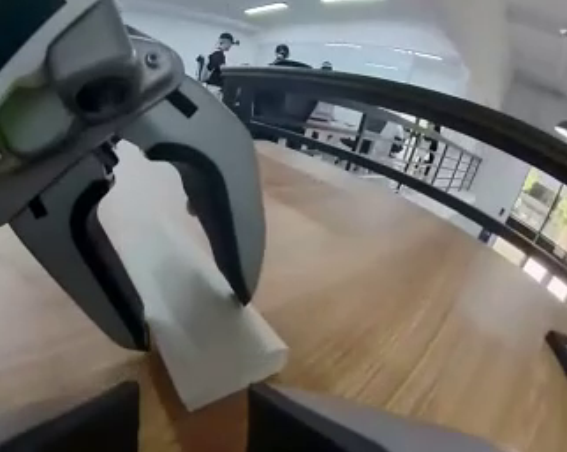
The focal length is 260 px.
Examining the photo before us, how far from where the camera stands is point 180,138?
4.62 inches

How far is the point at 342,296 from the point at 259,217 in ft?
0.429

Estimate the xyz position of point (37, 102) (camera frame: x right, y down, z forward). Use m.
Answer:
(-0.094, -0.056, 0.074)

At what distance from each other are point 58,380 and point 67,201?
98 millimetres

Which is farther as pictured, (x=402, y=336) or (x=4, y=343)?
(x=402, y=336)

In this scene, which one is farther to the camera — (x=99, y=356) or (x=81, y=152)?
(x=99, y=356)

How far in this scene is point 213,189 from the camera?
13.6cm

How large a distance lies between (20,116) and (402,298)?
308 mm

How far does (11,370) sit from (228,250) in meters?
0.144

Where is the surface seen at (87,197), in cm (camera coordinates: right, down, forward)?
(-8.6, -1.5, 9.8)

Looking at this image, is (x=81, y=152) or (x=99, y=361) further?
(x=99, y=361)

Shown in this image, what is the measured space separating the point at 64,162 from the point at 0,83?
42 millimetres

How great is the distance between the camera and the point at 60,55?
68 mm

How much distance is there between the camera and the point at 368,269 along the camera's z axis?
289 mm

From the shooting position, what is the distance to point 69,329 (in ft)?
0.396

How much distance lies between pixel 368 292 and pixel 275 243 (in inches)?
4.10

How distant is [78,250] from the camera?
0.095 meters

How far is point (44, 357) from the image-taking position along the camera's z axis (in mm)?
97

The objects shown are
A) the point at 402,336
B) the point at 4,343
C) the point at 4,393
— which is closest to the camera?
the point at 4,393

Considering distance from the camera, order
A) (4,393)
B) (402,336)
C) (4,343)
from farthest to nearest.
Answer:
(402,336)
(4,343)
(4,393)

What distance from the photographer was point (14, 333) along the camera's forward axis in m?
0.099

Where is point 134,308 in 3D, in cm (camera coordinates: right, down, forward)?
(-7.4, 4.3, 11.7)

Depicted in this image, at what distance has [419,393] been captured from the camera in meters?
0.161
